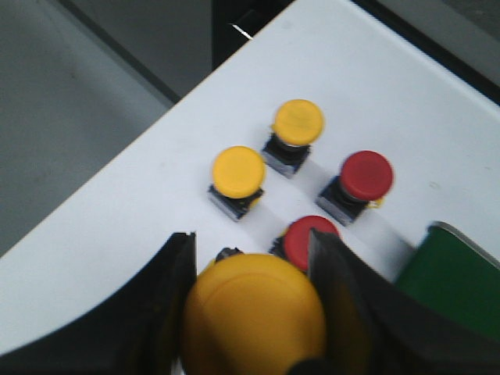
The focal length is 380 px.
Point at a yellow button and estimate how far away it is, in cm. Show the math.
Pixel: (238, 171)
Opposite edges: (212, 172), (264, 172)
Span in pixels = 264 − 212 = 52 px
Real span ≈ 3.6 cm
Depth = focal length × real span / span in pixels = 380 × 3.6 / 52 = 26.3 cm
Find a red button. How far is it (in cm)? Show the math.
Pixel: (367, 176)
Opposite edges: (340, 175), (393, 175)
Span in pixels = 393 − 340 = 53 px
Real span ≈ 3.7 cm
Depth = focal length × real span / span in pixels = 380 × 3.7 / 53 = 26.5 cm
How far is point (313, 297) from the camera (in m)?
0.104
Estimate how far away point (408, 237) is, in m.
0.334
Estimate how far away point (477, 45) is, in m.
0.365
